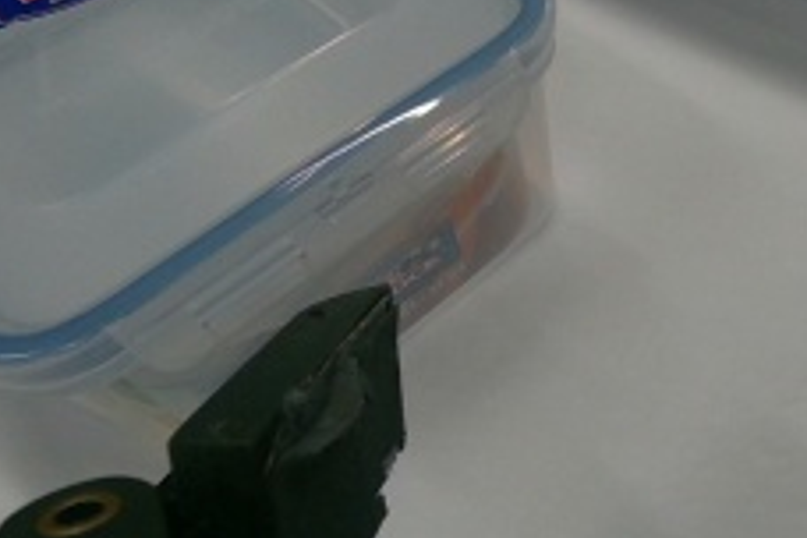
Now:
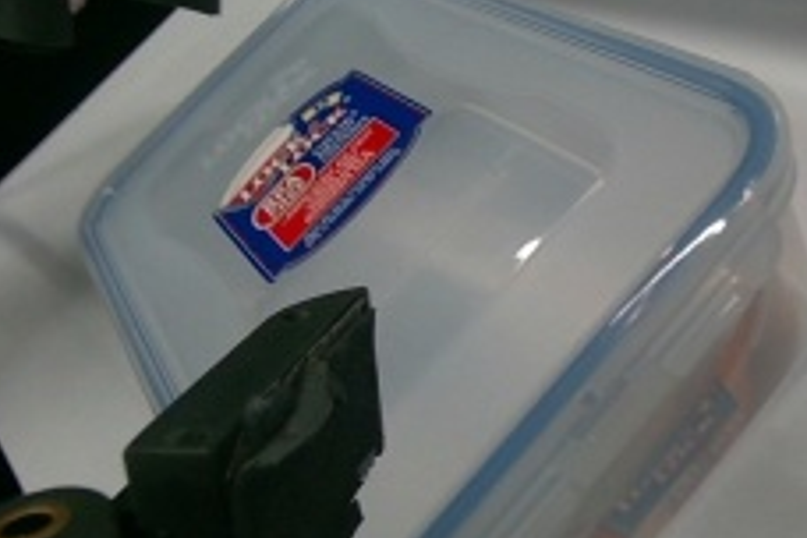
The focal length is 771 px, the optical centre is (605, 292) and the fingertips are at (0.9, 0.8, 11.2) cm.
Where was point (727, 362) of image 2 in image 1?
[461, 207]
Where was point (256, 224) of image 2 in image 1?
out of view
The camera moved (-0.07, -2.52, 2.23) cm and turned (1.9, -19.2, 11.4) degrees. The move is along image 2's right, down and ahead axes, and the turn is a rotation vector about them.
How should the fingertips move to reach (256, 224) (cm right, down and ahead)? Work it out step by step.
Match in image 1: out of view, so can't triangulate
Estimated depth ≈ 17.5 cm
Right of the camera = (x - centre x) * depth / focal length = (256 - 605) * 17.5 / 771 = -7.9 cm
Down from the camera = (y - centre y) * depth / focal length = (224 - 292) * 17.5 / 771 = -1.5 cm
From the fingertips = (right, down, depth) - fingertips = (-7.9, -1.5, 17.5) - (0.9, 0.8, 11.2) = (-8.8, -2.3, 6.3) cm
If I closed now, would that point be between the fingertips? no
